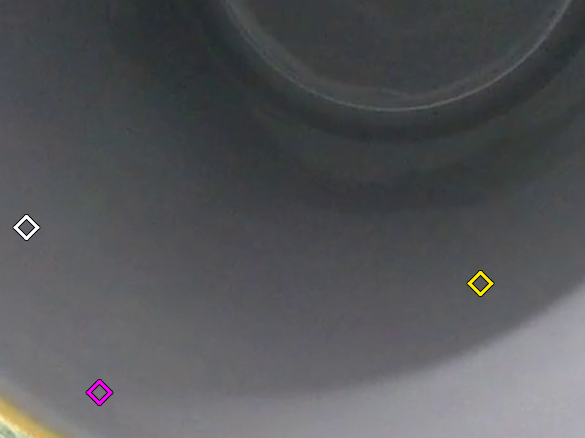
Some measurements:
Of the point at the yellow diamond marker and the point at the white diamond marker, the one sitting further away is the point at the yellow diamond marker.
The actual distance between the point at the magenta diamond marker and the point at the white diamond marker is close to 0.7 inches.
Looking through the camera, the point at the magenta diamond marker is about 2.6 inches away.
